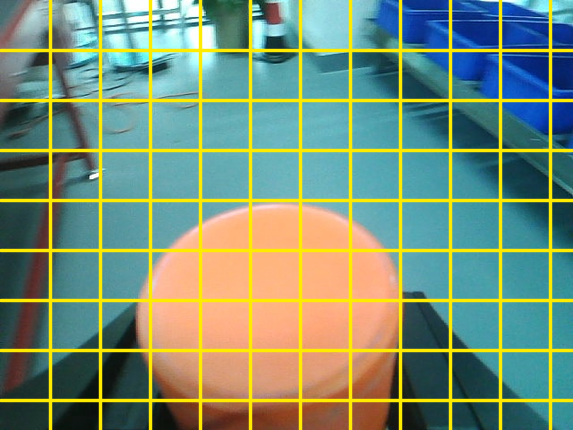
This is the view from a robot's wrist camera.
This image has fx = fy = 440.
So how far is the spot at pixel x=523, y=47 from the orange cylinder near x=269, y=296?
The distance is about 6.7 feet.

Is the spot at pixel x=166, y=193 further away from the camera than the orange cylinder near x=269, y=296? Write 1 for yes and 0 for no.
1

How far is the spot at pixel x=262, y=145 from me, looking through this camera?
It's 6.9 feet away.

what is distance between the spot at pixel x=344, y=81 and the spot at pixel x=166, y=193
The distance is about 4.5 feet.

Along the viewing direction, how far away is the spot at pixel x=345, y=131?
Roughly 7.3 feet.

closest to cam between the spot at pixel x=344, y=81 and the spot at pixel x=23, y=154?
That would be the spot at pixel x=23, y=154.

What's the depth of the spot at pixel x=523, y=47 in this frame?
Somewhere near 5.8 feet.

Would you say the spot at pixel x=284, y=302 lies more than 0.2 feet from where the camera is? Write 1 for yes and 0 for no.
1

